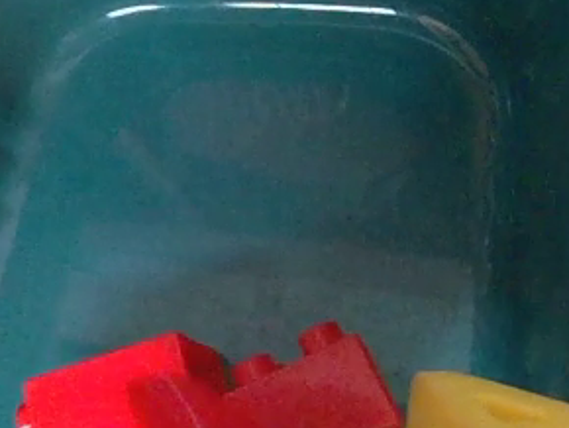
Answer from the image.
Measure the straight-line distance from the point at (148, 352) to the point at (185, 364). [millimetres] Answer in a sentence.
The direct distance between the point at (148, 352) and the point at (185, 364) works out to 9 mm.
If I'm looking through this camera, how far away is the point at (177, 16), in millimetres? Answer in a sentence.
The distance from the camera to the point at (177, 16) is 228 mm.
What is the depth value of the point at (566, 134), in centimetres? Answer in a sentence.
Measured from the camera, the point at (566, 134) is 14.5 cm away.
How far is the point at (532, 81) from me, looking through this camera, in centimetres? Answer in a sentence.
The z-distance from the camera to the point at (532, 81) is 18.5 cm.
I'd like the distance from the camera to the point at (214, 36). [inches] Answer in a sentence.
The estimated depth of the point at (214, 36) from the camera is 8.9 in.
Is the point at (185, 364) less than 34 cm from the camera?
yes
